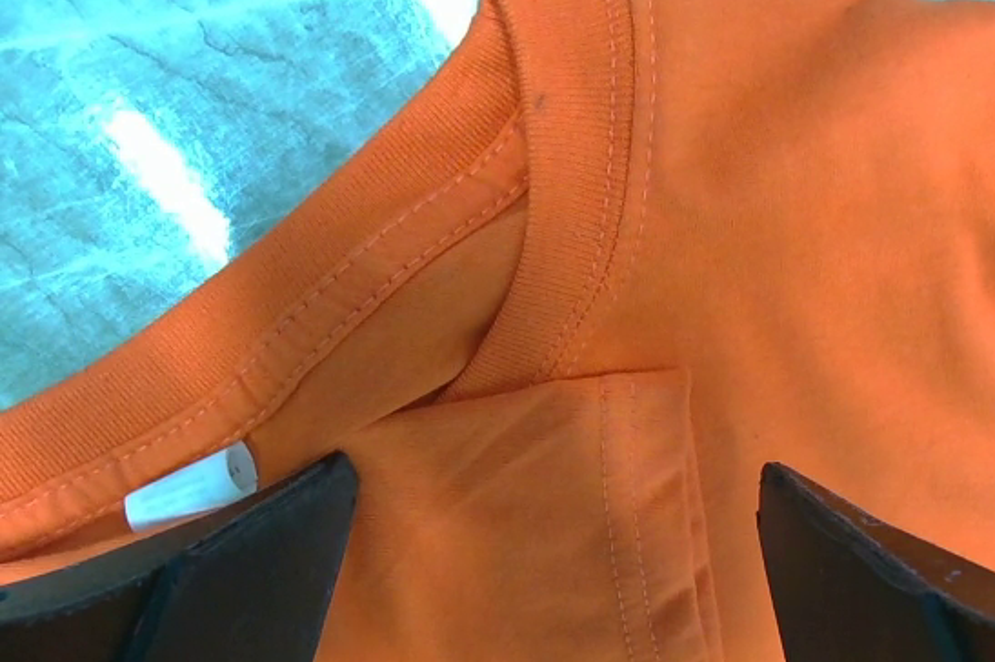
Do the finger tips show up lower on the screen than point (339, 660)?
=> no
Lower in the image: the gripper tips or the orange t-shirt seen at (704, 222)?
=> the gripper tips
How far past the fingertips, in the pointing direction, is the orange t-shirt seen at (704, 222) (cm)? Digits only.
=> 3.7
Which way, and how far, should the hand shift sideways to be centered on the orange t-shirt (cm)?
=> right by 3.1
